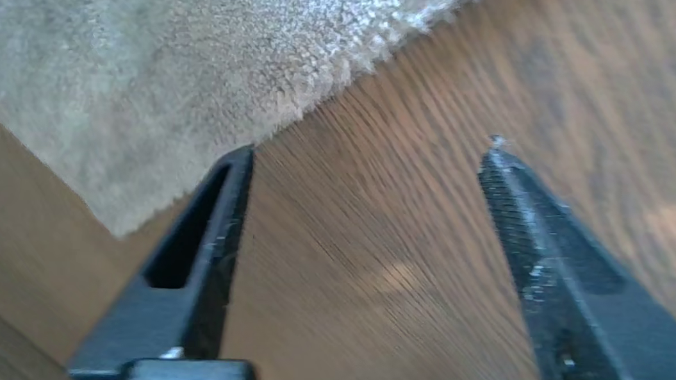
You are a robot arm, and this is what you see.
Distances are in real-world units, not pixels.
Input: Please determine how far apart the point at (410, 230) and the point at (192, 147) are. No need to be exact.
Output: ~15 cm
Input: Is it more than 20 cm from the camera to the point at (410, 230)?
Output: Yes
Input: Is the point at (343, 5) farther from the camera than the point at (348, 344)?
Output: No
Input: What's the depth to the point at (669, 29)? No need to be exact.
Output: 16 cm from the camera.
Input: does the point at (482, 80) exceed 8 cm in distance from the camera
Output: Yes
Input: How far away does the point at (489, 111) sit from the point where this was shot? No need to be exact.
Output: About 20 cm.
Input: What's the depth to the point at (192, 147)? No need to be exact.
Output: 27 cm.
